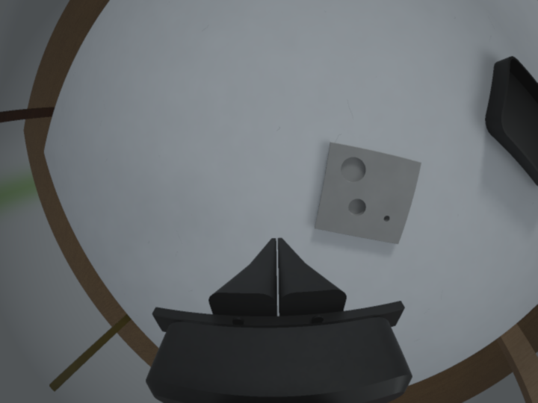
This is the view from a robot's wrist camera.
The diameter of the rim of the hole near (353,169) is 2.6 cm.
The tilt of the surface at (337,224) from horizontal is 0°.
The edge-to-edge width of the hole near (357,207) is 1.9 cm.
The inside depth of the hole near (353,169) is 0.4 cm.
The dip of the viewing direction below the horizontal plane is 68°.
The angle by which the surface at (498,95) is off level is 90°.
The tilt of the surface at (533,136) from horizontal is 0°.
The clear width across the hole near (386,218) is 0.7 cm.
